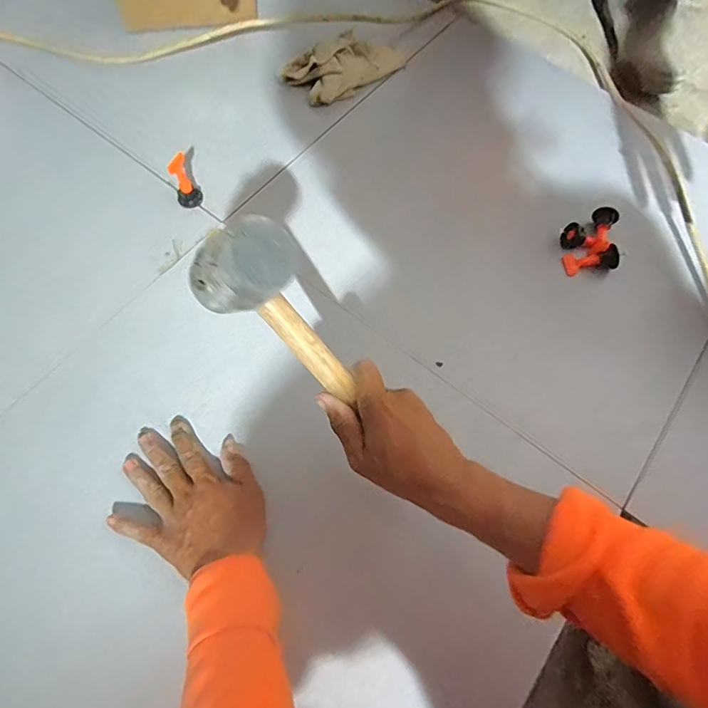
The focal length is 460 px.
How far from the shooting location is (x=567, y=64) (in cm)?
84.1

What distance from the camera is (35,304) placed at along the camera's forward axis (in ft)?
1.970

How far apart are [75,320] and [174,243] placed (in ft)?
0.519

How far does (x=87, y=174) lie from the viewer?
664 mm

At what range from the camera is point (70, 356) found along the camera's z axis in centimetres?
56.0

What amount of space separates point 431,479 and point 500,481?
0.060m

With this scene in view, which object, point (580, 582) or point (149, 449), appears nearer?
point (580, 582)

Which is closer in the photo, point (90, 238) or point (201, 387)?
point (201, 387)

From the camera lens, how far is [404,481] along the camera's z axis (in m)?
0.366

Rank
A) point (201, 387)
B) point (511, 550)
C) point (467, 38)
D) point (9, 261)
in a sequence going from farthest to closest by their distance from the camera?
point (467, 38) → point (9, 261) → point (201, 387) → point (511, 550)

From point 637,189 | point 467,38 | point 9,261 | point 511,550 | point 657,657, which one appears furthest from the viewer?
point 467,38

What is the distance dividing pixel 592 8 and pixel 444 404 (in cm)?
88.6

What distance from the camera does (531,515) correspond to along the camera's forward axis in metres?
0.341

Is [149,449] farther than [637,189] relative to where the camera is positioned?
No

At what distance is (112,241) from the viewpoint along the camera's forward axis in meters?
0.622

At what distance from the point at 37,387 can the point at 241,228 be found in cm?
40.4

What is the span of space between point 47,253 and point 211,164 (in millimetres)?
256

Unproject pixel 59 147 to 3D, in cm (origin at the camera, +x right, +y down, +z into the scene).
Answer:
(-43.9, -30.8, 68.0)

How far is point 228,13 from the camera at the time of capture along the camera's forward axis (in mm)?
773

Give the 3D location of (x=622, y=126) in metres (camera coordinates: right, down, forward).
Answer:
(0.426, -0.362, 0.725)

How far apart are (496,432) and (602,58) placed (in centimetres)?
75.2

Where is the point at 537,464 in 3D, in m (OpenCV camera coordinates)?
(0.205, 0.123, 0.510)

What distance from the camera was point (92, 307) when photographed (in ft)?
1.923
